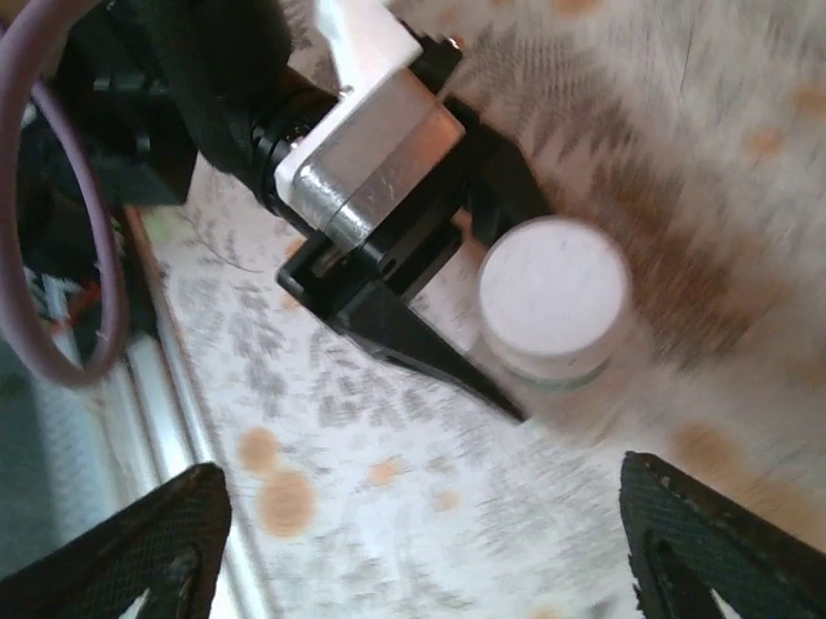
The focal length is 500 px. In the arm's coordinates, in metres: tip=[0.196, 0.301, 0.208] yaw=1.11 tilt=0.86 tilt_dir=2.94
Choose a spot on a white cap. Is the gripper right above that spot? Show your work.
White cap: pixel (555, 286)
Where the gripper would land: (526, 491)
Error right in the picture ~ 0.027 m
Error up in the picture ~ 0.046 m
Picture right, in the arm's axes = (cos(yaw), sin(yaw)) = (cos(1.11), sin(1.11)) = (0.445, 0.896)
Picture up, in the arm's axes = (-sin(yaw), cos(yaw)) = (-0.896, 0.445)
Move = error right * picture right + error up * picture up = 0.027 * (0.445, 0.896) + 0.046 * (-0.896, 0.445) = (-0.029, 0.045) m
New position = tip + move = (0.196, 0.301) + (-0.029, 0.045) = (0.167, 0.346) m
Length of the move = sqrt((-0.029)**2 + 0.045**2) = 0.054 m
Lined up (within 0.02 m)? 0.054 >= 0.02, so no
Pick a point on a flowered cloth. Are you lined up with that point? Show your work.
Flowered cloth: pixel (723, 155)
Where the gripper would land: (526, 491)
Error right in the picture ~ 0.133 m
Error up in the picture ~ 0.190 m
Picture right, in the arm's axes = (cos(yaw), sin(yaw)) = (cos(1.11), sin(1.11)) = (0.445, 0.896)
Picture up, in the arm's axes = (-sin(yaw), cos(yaw)) = (-0.896, 0.445)
Move = error right * picture right + error up * picture up = 0.133 * (0.445, 0.896) + 0.190 * (-0.896, 0.445) = (-0.111, 0.204) m
New position = tip + move = (0.196, 0.301) + (-0.111, 0.204) = (0.085, 0.505) m
Length of the move = sqrt((-0.111)**2 + 0.204**2) = 0.232 m
Lined up (within 0.02 m)? 0.232 >= 0.02, so no
